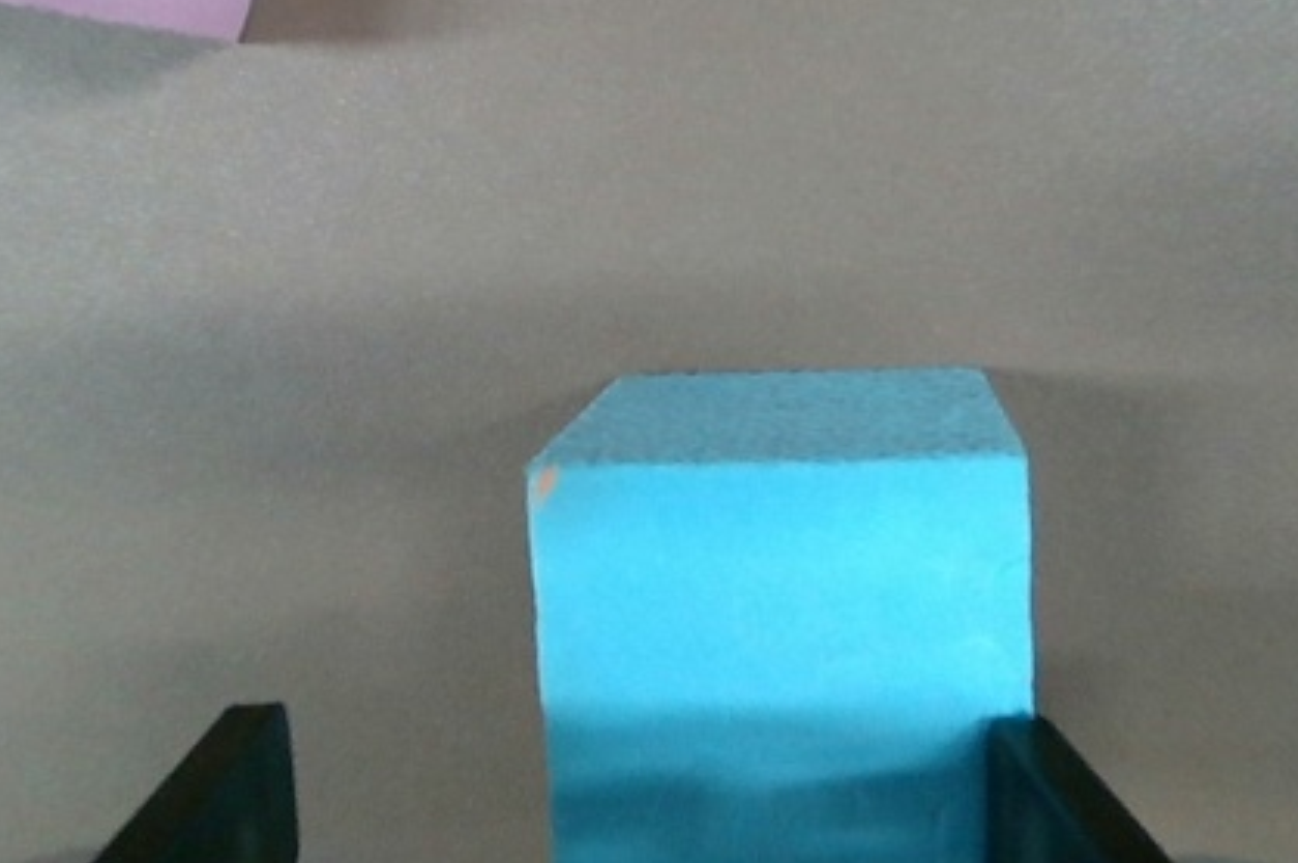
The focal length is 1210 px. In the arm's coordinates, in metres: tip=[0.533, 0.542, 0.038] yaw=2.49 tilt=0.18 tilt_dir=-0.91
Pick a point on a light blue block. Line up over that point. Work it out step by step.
Light blue block: pixel (777, 656)
Where the gripper would land: (649, 715)
Offset right in the image ≈ 0.020 m
Offset up in the image ≈ 0.018 m
Image right, in the arm's axes = (cos(yaw), sin(yaw)) = (cos(2.49), sin(2.49)) = (-0.795, 0.606)
Image up, in the arm's axes = (-sin(yaw), cos(yaw)) = (-0.606, -0.795)
Move = offset right × image right + offset up × image up = 0.020 × (-0.795, 0.606) + 0.018 × (-0.606, -0.795) = (-0.027, -0.002) m
New position = tip + move = (0.533, 0.542) + (-0.027, -0.002) = (0.506, 0.540) m
Distance to move = √((-0.027)² + (-0.002)²) = 0.027 m
Already lined up (within 0.02 m)? 0.027 ≥ 0.02, so no
